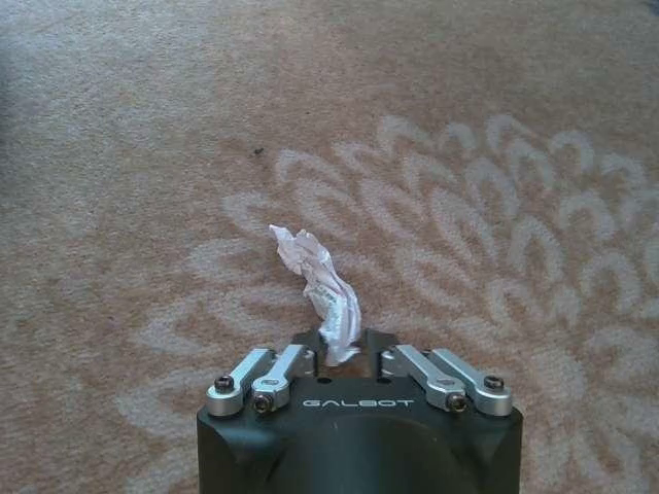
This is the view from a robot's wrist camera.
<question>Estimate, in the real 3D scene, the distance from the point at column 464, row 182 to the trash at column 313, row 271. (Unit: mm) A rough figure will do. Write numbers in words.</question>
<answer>one hundred forty-six millimetres</answer>
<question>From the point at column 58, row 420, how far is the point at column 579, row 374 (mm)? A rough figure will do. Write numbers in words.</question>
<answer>two hundred seventy-two millimetres</answer>
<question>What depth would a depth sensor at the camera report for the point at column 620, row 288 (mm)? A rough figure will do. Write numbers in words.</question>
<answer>two hundred fifty-four millimetres</answer>
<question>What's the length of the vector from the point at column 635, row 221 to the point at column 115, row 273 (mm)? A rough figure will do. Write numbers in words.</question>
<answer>three hundred fifty-six millimetres</answer>
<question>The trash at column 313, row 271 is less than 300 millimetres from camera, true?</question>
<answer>yes</answer>
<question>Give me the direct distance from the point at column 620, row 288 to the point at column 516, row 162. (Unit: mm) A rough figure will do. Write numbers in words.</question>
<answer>one hundred twenty-one millimetres</answer>
